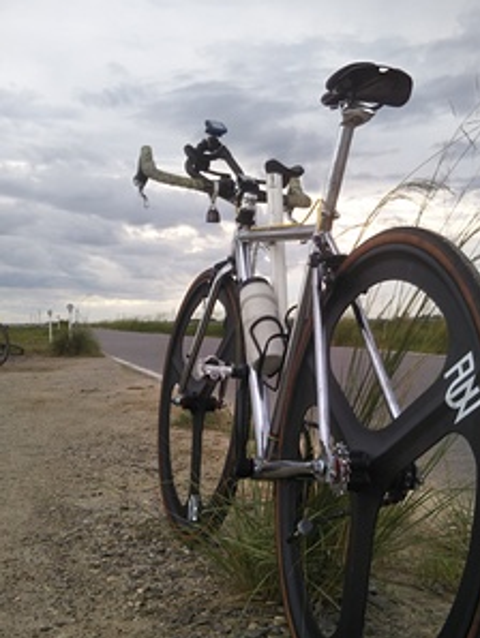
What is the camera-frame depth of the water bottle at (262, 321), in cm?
286.3
